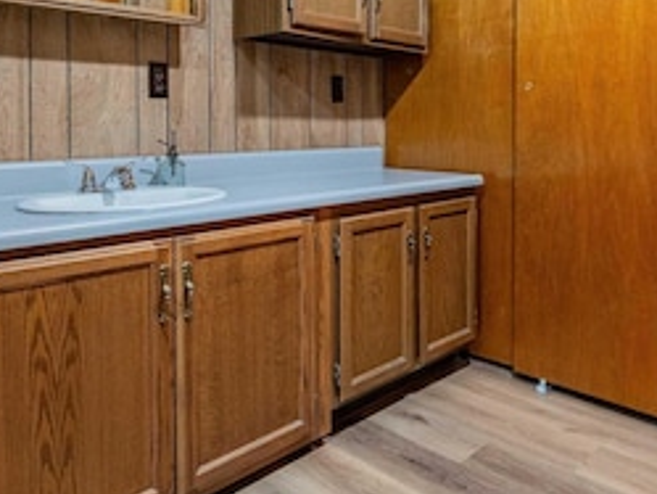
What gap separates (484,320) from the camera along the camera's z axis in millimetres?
2550

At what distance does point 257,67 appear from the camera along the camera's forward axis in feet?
7.58

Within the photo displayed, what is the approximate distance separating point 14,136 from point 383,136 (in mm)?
1539

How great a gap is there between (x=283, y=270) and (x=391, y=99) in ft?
4.18

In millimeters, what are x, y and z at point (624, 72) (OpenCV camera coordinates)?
(980, -576, 1903)

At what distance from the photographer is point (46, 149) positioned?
187 centimetres

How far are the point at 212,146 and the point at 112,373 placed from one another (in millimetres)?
970

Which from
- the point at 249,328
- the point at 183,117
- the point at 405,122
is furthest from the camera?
the point at 405,122

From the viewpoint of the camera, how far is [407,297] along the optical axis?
222 centimetres

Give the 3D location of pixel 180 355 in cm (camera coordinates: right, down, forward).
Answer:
(-35, 24, 162)

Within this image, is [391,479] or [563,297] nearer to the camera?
[391,479]

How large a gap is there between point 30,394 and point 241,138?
1.18m

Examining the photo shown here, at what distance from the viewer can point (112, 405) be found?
1.52 meters

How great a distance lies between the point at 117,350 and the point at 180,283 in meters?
0.19

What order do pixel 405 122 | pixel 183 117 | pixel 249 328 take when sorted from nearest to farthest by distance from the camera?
1. pixel 249 328
2. pixel 183 117
3. pixel 405 122

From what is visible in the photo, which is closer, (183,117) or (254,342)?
(254,342)

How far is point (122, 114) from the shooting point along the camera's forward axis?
200 centimetres

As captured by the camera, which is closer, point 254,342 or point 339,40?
point 254,342

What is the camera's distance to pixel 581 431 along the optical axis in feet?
6.84

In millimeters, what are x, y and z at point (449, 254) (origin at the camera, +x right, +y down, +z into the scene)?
(470, 13, 2356)

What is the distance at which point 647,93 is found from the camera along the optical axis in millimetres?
1863

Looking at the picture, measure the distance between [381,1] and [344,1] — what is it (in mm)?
208

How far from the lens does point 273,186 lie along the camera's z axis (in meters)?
2.16
